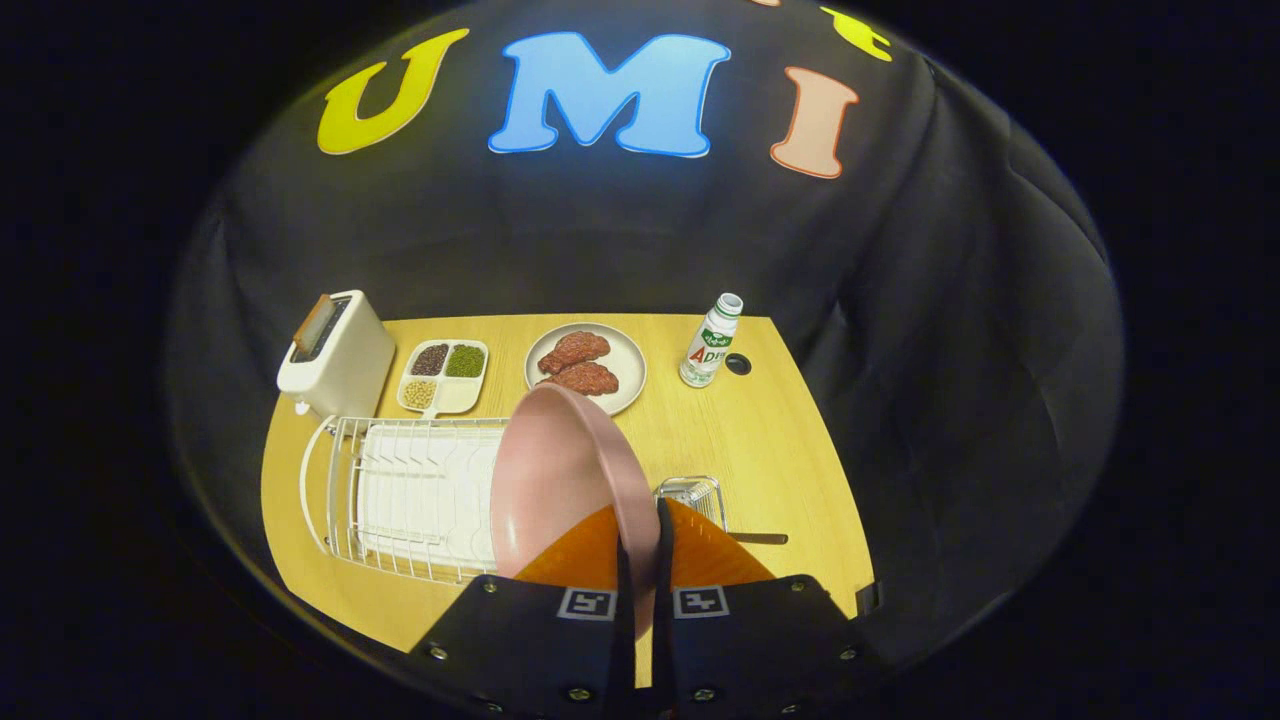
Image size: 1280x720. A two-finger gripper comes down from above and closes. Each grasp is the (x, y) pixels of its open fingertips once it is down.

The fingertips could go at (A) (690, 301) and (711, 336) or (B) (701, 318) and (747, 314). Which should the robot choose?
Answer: B

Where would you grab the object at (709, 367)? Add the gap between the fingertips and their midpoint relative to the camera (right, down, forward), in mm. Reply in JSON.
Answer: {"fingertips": [[704, 308], [742, 325]], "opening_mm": 61, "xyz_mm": [104, -93, 455]}

